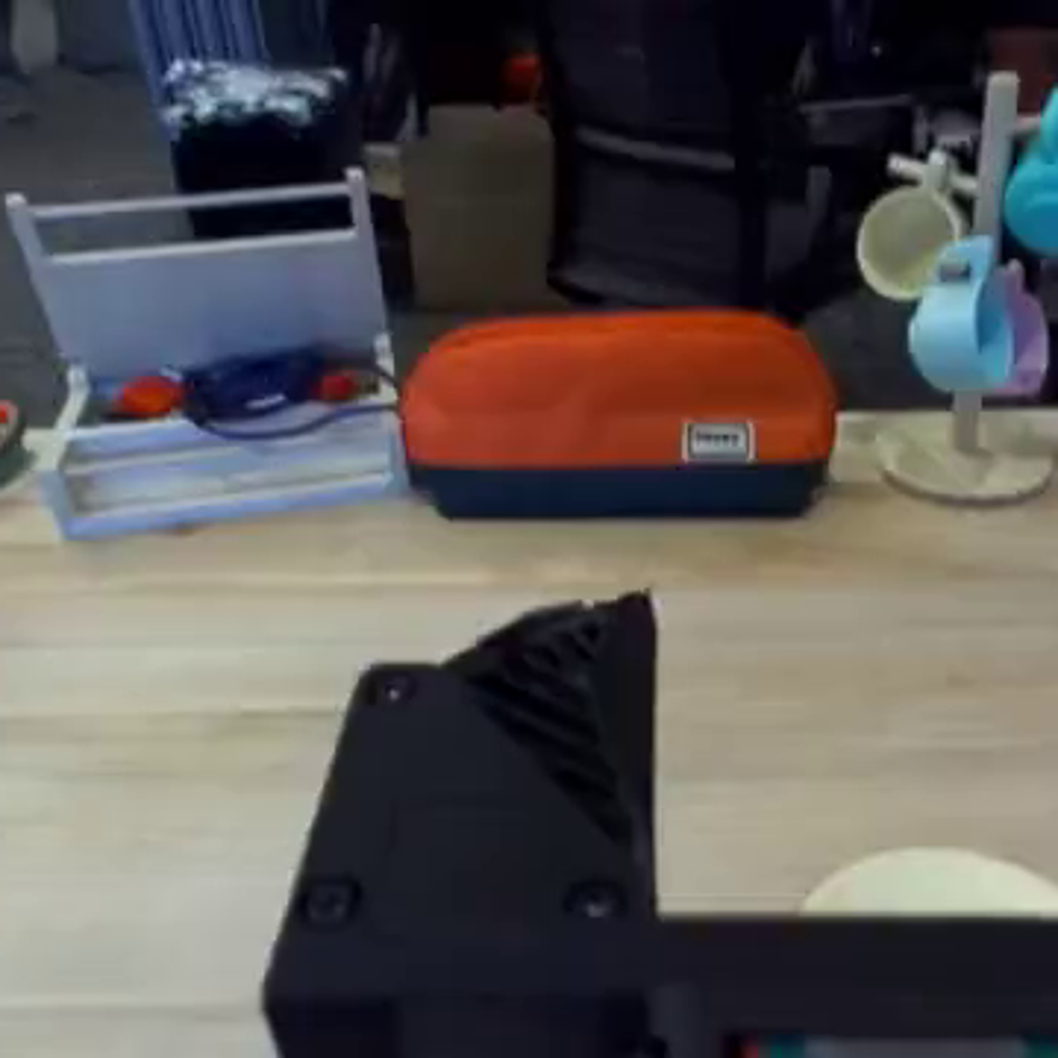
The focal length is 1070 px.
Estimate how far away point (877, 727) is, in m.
0.44
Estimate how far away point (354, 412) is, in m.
0.59
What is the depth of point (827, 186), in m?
1.94
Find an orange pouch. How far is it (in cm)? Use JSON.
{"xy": [621, 412], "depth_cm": 55.8}
